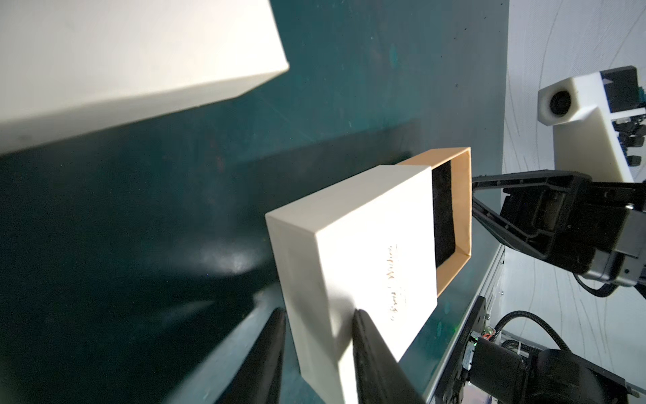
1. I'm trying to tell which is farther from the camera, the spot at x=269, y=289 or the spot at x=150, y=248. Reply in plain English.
The spot at x=269, y=289, by depth.
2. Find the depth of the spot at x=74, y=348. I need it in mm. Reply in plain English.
Close to 65 millimeters.
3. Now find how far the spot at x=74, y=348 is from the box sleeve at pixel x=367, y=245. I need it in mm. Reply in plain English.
Approximately 97 millimeters.
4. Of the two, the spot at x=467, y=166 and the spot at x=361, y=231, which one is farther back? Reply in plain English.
The spot at x=467, y=166, by depth.
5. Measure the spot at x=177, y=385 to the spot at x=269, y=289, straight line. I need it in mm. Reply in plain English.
They're about 44 millimeters apart.
